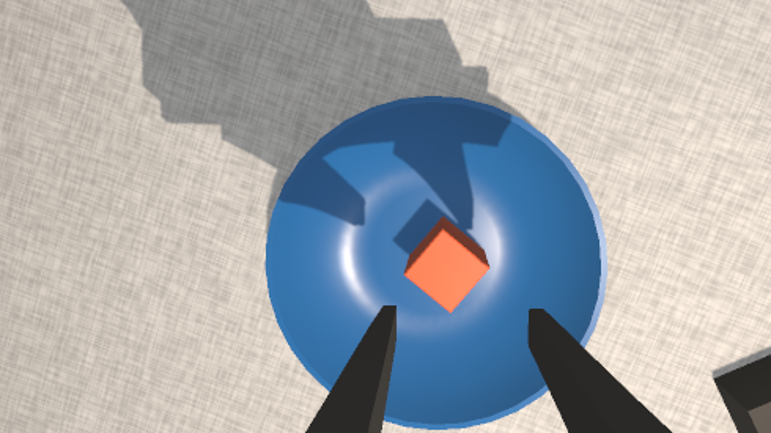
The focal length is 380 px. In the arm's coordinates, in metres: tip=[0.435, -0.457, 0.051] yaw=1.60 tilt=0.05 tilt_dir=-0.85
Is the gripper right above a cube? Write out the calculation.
Cube: pixel (446, 265)
Spot straight below the gripper: (458, 277)
Offset right in the image ~ -0.007 m
Offset up in the image ~ 0.006 m
Image right, in the arm's axes = (cos(yaw), sin(yaw)) = (cos(1.60), sin(1.60)) = (-0.029, 1.000)
Image up, in the arm's axes = (-sin(yaw), cos(yaw)) = (-1.000, -0.029)
Move = offset right * image right + offset up * image up = -0.007 * (-0.029, 1.000) + 0.006 * (-1.000, -0.029) = (-0.006, -0.007) m
Goal = tip + move = (0.435, -0.457) + (-0.006, -0.007) = (0.429, -0.464) m
Distance to move = sqrt((-0.006)**2 + (-0.007)**2) = 0.009 m
Lined up (within 0.02 m)? 0.009 < 0.02, so yes
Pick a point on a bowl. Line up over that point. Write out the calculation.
Bowl: pixel (391, 210)
Spot straight below the gripper: (458, 277)
Offset right in the image ~ -0.037 m
Offset up in the image ~ 0.026 m
Image right, in the arm's axes = (cos(yaw), sin(yaw)) = (cos(1.60), sin(1.60)) = (-0.029, 1.000)
Image up, in the arm's axes = (-sin(yaw), cos(yaw)) = (-1.000, -0.029)
Move = offset right * image right + offset up * image up = -0.037 * (-0.029, 1.000) + 0.026 * (-1.000, -0.029) = (-0.025, -0.038) m
Goal = tip + move = (0.435, -0.457) + (-0.025, -0.038) = (0.410, -0.495) m
Distance to move = sqrt((-0.025)**2 + (-0.038)**2) = 0.045 m
Lined up to begin with (within 0.02 m)? 0.045 >= 0.02, so no
